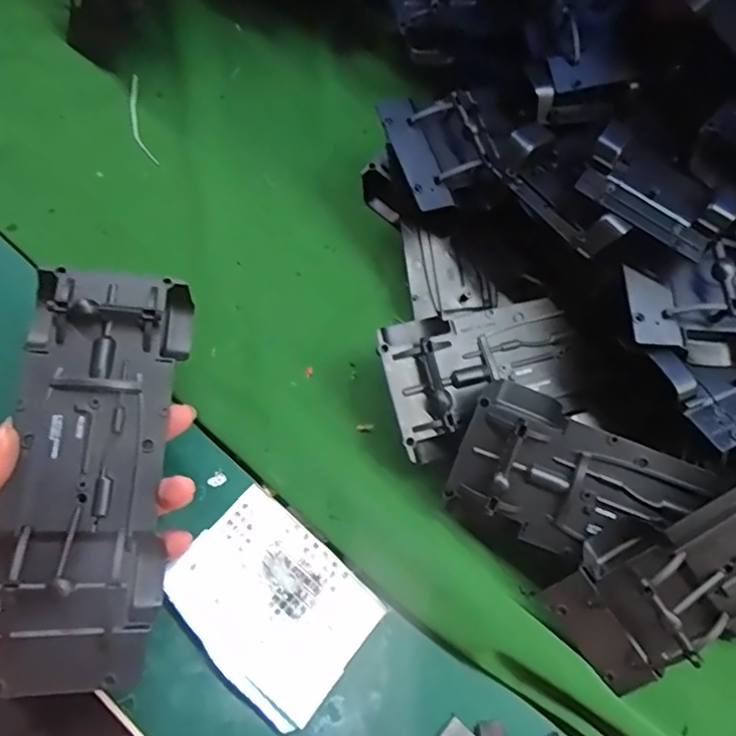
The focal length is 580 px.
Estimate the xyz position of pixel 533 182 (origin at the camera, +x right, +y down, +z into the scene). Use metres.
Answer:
(0.092, -0.103, 0.313)

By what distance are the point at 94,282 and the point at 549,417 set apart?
0.813 ft

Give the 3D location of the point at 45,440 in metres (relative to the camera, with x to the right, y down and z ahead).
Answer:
(-0.152, 0.034, 0.281)

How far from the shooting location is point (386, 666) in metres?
0.313

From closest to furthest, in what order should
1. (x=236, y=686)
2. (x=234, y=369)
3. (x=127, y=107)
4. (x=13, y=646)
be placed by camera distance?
(x=13, y=646), (x=236, y=686), (x=234, y=369), (x=127, y=107)

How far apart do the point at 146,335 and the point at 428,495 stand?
0.574ft

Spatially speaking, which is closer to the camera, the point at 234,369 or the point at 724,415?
the point at 724,415

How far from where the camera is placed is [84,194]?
1.286 ft

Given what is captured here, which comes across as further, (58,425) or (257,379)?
(257,379)

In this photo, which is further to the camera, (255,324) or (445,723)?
(255,324)

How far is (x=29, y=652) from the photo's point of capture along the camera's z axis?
26.7 centimetres

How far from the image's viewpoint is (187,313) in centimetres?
32.4

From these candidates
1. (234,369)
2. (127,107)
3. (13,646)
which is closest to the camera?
(13,646)

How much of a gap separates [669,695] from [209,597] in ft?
0.828

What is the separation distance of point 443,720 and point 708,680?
14.9 cm

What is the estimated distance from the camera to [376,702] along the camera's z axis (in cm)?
30.7

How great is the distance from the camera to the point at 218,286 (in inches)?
14.59

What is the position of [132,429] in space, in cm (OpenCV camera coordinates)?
(-11.6, 2.9, 29.0)

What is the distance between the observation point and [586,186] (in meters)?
0.291

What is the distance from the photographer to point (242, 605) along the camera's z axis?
1.028 ft

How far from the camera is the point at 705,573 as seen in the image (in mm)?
278

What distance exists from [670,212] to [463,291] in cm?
12.3

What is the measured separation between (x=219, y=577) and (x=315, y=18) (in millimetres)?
391
